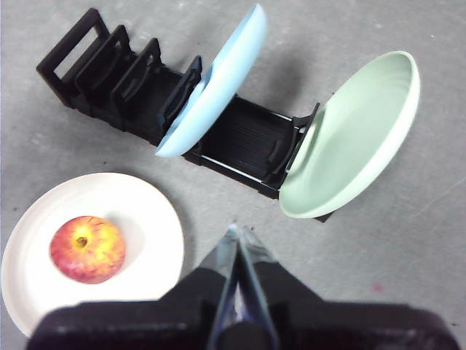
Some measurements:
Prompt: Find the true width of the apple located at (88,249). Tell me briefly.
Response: I'd say 0.073 m.

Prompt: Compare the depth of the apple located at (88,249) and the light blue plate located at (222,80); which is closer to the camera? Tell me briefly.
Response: That would be the light blue plate.

